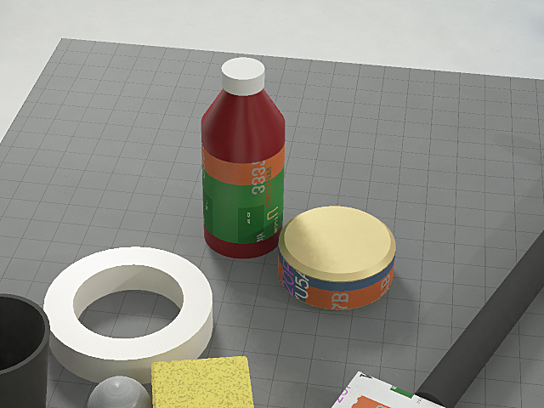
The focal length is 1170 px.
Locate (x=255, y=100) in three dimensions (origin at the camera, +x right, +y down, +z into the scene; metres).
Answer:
(-0.012, -0.072, 0.814)

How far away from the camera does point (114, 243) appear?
2.918 feet

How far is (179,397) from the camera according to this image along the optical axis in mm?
712

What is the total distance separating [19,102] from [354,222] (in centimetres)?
155.1

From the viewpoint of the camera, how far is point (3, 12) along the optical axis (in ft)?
8.472

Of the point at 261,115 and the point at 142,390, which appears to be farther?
the point at 261,115

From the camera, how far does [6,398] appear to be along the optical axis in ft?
2.267

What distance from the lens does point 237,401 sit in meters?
0.710

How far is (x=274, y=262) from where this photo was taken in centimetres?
87.5

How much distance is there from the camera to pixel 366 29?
100.21 inches

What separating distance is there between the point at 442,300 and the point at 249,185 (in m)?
0.162

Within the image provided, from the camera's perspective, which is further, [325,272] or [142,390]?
[325,272]

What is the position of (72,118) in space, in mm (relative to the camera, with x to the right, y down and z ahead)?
(-175, -75, 1026)

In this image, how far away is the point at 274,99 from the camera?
3.461 ft

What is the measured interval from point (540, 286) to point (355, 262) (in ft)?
0.440

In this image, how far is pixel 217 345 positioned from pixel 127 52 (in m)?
0.410
